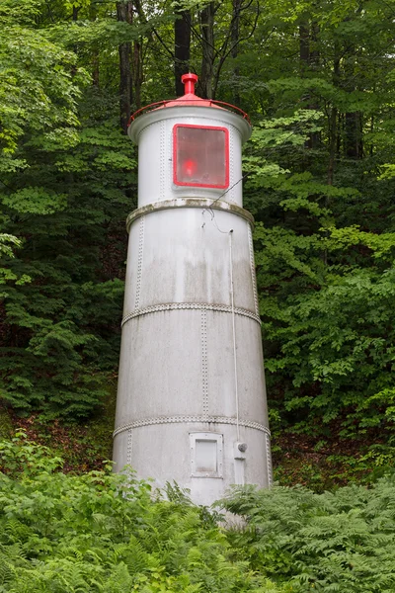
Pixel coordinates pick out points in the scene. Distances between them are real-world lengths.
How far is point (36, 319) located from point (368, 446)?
7090 mm

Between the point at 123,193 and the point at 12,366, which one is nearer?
the point at 12,366

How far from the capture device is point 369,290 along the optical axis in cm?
1666

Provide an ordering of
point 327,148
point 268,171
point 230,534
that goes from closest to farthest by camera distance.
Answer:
point 230,534 → point 268,171 → point 327,148

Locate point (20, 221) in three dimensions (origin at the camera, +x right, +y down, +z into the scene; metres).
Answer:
(-4.21, -1.77, 20.42)

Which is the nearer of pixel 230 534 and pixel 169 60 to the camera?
pixel 230 534

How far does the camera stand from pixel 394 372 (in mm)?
17297

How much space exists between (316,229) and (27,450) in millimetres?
15266

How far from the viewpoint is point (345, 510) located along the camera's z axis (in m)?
10.7

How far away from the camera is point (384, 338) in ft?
58.3

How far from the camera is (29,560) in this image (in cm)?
833

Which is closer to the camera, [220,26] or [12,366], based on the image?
[12,366]

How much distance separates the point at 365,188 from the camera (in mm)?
22812

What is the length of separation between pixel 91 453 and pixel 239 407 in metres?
4.12

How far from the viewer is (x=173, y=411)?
13305mm

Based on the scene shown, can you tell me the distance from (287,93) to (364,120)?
9.67 m

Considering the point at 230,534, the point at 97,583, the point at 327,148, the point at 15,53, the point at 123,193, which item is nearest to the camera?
the point at 97,583

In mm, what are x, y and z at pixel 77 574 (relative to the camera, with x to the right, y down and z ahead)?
(-1036, 2399, 7426)

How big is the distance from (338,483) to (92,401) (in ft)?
16.5

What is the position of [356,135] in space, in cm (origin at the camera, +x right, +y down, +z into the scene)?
(481, -484, 2595)

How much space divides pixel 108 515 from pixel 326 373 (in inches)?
319

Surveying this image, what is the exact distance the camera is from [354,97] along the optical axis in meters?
20.2

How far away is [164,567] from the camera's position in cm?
808
